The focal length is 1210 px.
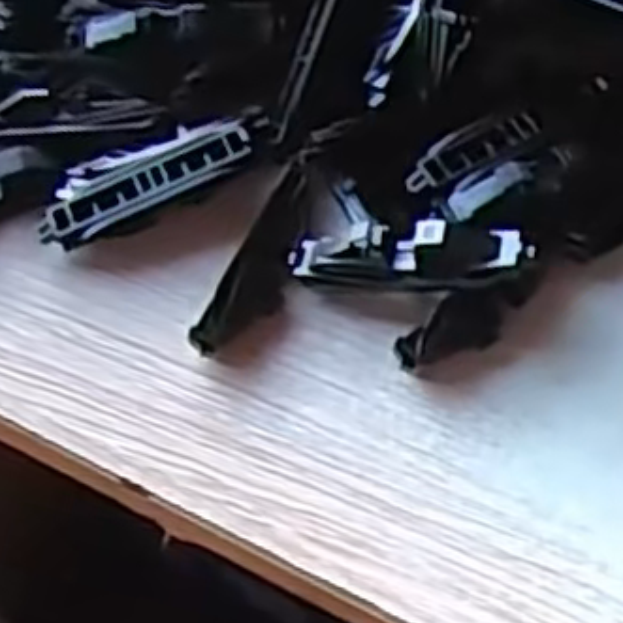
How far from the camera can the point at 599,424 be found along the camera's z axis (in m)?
0.39

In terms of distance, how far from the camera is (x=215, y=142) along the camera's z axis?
43.4 centimetres

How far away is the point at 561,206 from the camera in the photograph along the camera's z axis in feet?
1.35

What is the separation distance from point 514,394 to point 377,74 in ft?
0.41

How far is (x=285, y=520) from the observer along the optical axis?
0.38m

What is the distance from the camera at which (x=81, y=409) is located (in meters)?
0.41

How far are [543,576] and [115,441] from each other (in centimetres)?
14.4

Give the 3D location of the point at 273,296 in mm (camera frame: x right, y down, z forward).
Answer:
(-13, -5, 416)

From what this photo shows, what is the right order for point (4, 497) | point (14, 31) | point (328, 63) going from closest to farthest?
point (328, 63) → point (14, 31) → point (4, 497)

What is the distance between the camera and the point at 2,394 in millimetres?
412

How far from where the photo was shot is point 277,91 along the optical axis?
1.469 ft

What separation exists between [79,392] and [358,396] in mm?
94

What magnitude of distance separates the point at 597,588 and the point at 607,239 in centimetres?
12.1

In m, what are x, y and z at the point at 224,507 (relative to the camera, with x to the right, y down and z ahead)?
(-0.027, 0.061, 0.386)

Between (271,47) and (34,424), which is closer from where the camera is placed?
(34,424)

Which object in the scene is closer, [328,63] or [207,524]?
[207,524]

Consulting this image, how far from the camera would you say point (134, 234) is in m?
0.43

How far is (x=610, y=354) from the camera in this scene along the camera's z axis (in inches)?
15.90

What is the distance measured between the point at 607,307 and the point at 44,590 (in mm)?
693

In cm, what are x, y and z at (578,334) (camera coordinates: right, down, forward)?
(9.0, 0.8, 40.8)

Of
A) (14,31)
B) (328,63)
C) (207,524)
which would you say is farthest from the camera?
(14,31)

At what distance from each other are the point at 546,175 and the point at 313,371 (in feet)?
0.34

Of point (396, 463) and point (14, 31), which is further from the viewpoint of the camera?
point (14, 31)
